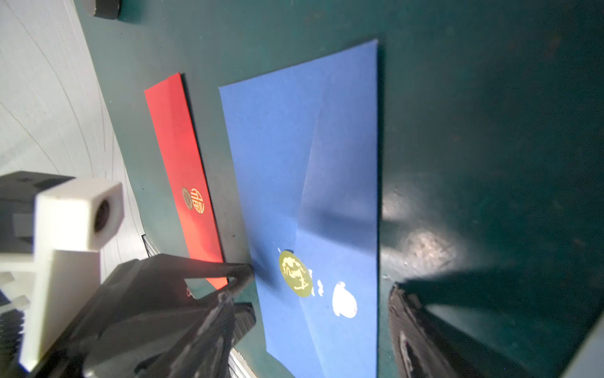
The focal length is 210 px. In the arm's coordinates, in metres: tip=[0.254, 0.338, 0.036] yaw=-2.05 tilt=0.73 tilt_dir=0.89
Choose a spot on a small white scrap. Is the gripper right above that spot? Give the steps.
Small white scrap: pixel (343, 301)
Where the gripper would land: (338, 275)
Offset right in the picture ≈ 0.003 m
Offset up in the picture ≈ -0.014 m
Picture right, in the arm's axes = (cos(yaw), sin(yaw)) = (cos(-2.05), sin(-2.05)) = (-0.461, -0.887)
Picture up, in the arm's axes = (-sin(yaw), cos(yaw)) = (0.887, -0.461)
Move = offset right × picture right + offset up × picture up = 0.003 × (-0.461, -0.887) + (-0.014) × (0.887, -0.461) = (-0.014, 0.004) m
New position = tip + move = (0.254, 0.338) + (-0.014, 0.004) = (0.240, 0.342) m
Distance to move = √((-0.014)² + 0.004²) = 0.015 m
Lined up (within 0.02 m)? 0.015 < 0.02, so yes
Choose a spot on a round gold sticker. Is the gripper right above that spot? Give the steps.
Round gold sticker: pixel (296, 276)
Where the gripper would land: (338, 275)
Offset right in the picture ≈ -0.031 m
Offset up in the picture ≈ -0.017 m
Picture right, in the arm's axes = (cos(yaw), sin(yaw)) = (cos(-2.05), sin(-2.05)) = (-0.461, -0.887)
Picture up, in the arm's axes = (-sin(yaw), cos(yaw)) = (0.887, -0.461)
Move = offset right × picture right + offset up × picture up = -0.031 × (-0.461, -0.887) + (-0.017) × (0.887, -0.461) = (-0.001, 0.035) m
New position = tip + move = (0.254, 0.338) + (-0.001, 0.035) = (0.253, 0.373) m
Distance to move = √((-0.001)² + 0.035²) = 0.035 m
Lined up (within 0.02 m)? 0.035 ≥ 0.02, so no
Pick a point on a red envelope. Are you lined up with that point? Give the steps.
Red envelope: pixel (166, 101)
Where the gripper would land: (338, 275)
Offset right in the picture ≈ -0.197 m
Offset up in the picture ≈ 0.085 m
Picture right, in the arm's axes = (cos(yaw), sin(yaw)) = (cos(-2.05), sin(-2.05)) = (-0.461, -0.887)
Picture up, in the arm's axes = (-sin(yaw), cos(yaw)) = (0.887, -0.461)
Move = offset right × picture right + offset up × picture up = -0.197 × (-0.461, -0.887) + 0.085 × (0.887, -0.461) = (0.166, 0.136) m
New position = tip + move = (0.254, 0.338) + (0.166, 0.136) = (0.420, 0.474) m
Distance to move = √(0.166² + 0.136²) = 0.215 m
Lined up (within 0.02 m)? 0.215 ≥ 0.02, so no
